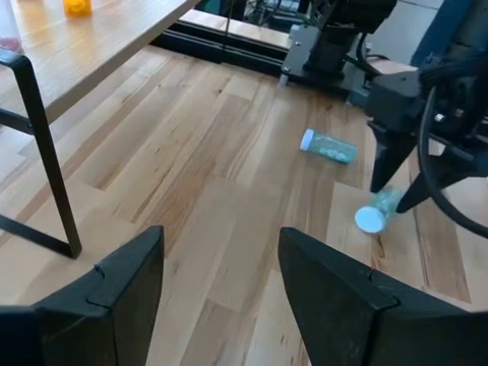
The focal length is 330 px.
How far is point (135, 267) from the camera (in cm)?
7.4
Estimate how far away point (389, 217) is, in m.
0.350
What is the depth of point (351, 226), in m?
0.339
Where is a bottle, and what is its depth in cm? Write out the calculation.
Position in the image: (320, 143)
Edge pixels: (302, 138), (354, 157)
Span in pixels = sqrt((354 - 302)^2 + (157 - 138)^2) = 55 px
Actual span: about 6.6 cm
Distance from the camera = focal length * actual span / span in pixels = 330 * 6.6 / 55 = 39.6 cm
